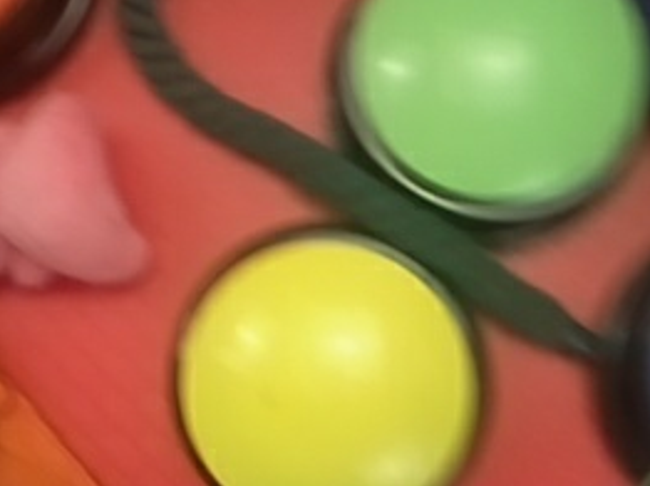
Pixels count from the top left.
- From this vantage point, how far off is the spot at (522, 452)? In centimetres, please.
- It's about 22.3 centimetres away.
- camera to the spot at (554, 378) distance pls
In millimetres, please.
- Looks like 226 millimetres.
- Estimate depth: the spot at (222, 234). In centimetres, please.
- It's about 23.6 centimetres away.
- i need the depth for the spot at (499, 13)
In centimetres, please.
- Roughly 20.6 centimetres.
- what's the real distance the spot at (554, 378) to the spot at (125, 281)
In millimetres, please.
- approx 125 millimetres
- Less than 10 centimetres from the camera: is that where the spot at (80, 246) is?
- No.
